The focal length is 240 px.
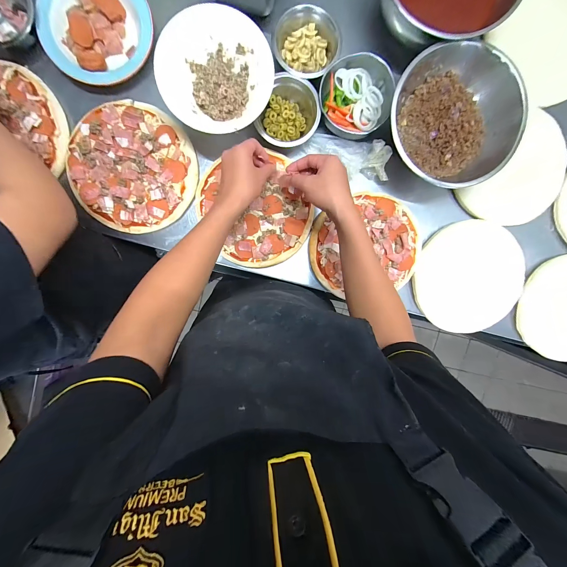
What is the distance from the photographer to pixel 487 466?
0.580ft

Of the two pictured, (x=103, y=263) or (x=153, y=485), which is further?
(x=103, y=263)

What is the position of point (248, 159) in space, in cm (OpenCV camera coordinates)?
(-5.8, -20.7, 40.8)

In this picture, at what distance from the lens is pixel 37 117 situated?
0.464 metres

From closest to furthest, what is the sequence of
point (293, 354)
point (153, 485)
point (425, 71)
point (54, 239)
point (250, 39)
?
point (153, 485), point (293, 354), point (54, 239), point (250, 39), point (425, 71)

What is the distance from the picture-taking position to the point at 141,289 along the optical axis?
304 mm

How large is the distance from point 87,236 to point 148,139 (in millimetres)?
221

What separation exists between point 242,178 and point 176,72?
0.769 ft

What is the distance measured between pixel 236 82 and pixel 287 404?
0.558 m

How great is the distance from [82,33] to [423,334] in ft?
5.755

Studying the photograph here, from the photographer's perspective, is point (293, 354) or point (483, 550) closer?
point (483, 550)

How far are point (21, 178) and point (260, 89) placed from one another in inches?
15.50

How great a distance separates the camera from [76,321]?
1.413 feet

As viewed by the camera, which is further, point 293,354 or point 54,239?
point 54,239

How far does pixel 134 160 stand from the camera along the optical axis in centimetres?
48.4

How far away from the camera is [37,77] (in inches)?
18.47

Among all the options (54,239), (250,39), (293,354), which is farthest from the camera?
(250,39)

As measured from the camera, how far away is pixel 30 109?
1.511ft

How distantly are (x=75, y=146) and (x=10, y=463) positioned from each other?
1.770 ft

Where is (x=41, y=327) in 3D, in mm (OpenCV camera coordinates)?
(-368, 68, 372)

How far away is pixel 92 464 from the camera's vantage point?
6.45 inches

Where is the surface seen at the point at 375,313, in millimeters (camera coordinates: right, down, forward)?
(141, 47, 377)

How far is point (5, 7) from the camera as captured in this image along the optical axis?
0.454 metres
